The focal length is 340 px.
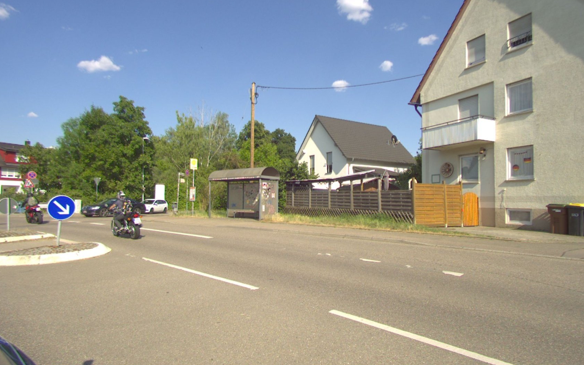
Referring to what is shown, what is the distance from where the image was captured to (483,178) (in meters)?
15.7

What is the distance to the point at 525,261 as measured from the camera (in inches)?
303

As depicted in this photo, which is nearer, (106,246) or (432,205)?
(106,246)

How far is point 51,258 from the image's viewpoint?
7826mm

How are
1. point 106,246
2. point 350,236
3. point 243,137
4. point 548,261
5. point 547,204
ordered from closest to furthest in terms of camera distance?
point 548,261, point 106,246, point 350,236, point 547,204, point 243,137

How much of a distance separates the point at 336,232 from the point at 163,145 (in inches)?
1698

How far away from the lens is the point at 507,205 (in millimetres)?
14545

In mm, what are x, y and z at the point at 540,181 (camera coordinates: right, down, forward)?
(9739, -24, 13425)

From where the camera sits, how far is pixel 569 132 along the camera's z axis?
41.3 ft

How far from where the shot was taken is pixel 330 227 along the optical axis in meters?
14.6

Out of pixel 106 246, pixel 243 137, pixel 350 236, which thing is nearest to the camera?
pixel 106 246

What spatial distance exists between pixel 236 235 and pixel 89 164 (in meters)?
29.6

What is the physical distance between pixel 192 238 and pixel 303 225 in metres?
5.29

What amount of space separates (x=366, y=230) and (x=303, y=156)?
27326 millimetres

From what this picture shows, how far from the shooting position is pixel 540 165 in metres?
13.4

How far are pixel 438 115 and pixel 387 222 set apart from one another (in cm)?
712

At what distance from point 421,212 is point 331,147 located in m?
22.1

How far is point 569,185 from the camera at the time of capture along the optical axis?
12.5m

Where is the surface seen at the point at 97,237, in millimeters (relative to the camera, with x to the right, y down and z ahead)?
(-7144, 1980, 12679)

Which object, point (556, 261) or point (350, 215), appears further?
point (350, 215)

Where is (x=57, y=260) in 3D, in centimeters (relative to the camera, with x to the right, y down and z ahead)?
(-534, 173, 784)

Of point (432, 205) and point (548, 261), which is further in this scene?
point (432, 205)

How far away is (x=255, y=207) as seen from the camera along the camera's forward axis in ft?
63.1
